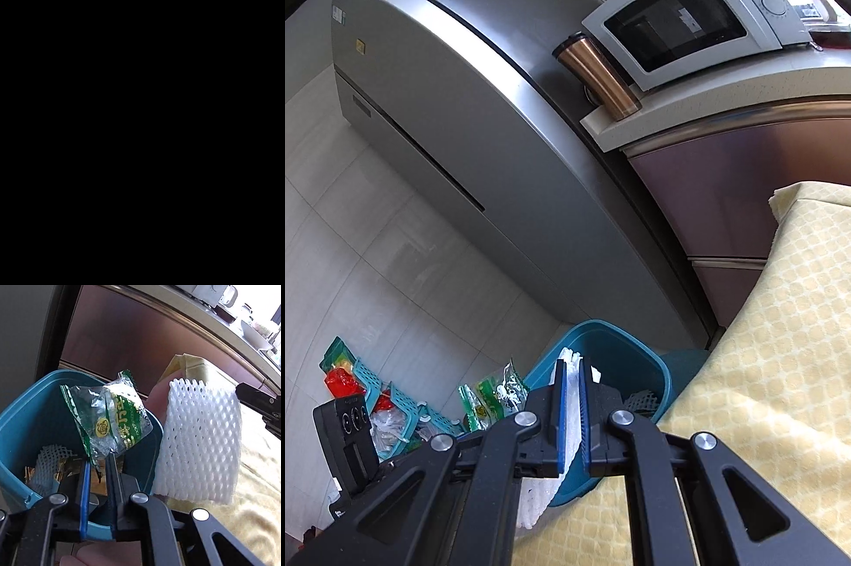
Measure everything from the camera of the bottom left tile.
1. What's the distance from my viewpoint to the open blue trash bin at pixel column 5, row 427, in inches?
That's 7.1 inches.
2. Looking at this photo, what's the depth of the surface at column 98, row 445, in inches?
Around 4.5 inches.
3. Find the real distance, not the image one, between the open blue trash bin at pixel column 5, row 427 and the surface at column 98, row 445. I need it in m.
Close to 0.139 metres.
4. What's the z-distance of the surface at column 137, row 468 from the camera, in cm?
Roughly 29.4 centimetres.
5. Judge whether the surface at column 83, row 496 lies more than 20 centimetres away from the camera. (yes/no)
No
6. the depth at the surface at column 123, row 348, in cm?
It's roughly 58.3 centimetres from the lens.
